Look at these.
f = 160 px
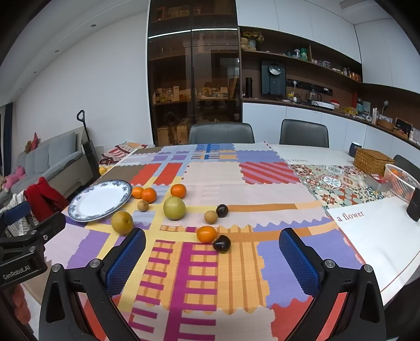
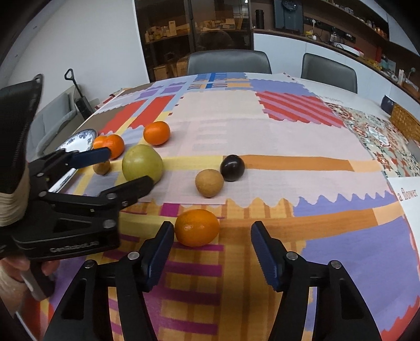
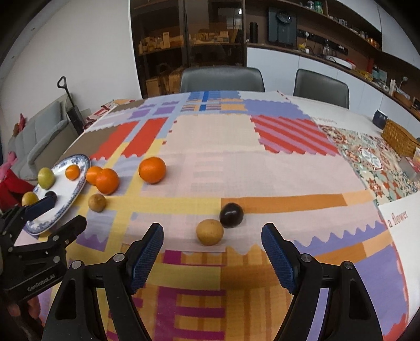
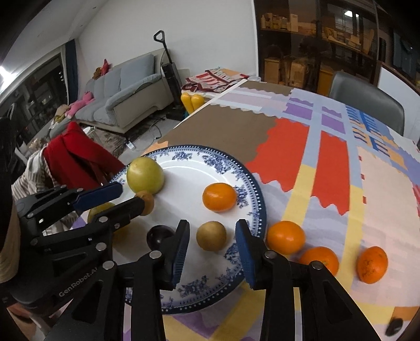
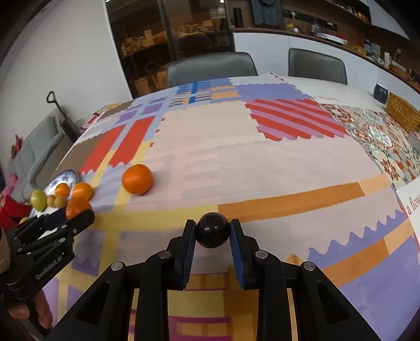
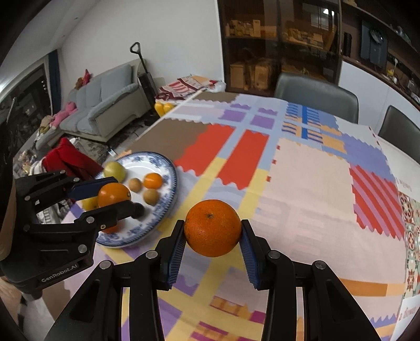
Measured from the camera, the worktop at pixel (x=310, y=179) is twenty-seven centimetres away.
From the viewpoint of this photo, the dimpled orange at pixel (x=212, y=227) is ten centimetres away.
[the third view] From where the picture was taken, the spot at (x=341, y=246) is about fourteen centimetres away.
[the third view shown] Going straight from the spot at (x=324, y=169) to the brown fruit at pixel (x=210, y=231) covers twenty-three centimetres.
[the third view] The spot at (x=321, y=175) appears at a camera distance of twenty-three centimetres.
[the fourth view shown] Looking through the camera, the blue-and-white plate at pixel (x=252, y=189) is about seventeen centimetres away.
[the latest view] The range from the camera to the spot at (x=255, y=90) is one hundred twelve centimetres.
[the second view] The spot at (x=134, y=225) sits fifteen centimetres from the camera.
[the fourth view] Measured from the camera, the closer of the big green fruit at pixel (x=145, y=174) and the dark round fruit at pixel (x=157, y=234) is the dark round fruit.
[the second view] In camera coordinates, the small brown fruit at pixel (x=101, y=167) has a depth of nineteen centimetres.
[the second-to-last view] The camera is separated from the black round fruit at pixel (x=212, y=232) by eleven centimetres.
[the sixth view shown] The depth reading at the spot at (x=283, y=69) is eighty-six centimetres.
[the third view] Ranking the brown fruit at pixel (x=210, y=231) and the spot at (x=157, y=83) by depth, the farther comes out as the spot at (x=157, y=83).
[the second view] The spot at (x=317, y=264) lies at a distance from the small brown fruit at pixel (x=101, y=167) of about twenty-five centimetres.
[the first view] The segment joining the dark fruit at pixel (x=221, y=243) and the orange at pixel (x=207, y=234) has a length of three centimetres.
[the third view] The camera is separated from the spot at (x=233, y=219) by sixteen centimetres.
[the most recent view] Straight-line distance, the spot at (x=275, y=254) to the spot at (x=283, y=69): one hundred twenty-two centimetres.
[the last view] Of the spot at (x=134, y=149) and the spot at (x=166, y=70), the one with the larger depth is the spot at (x=166, y=70).
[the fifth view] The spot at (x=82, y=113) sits one hundred thirty-one centimetres from the camera.
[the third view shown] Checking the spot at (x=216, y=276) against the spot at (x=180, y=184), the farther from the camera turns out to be the spot at (x=180, y=184).
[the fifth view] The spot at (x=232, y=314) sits ten centimetres from the camera.
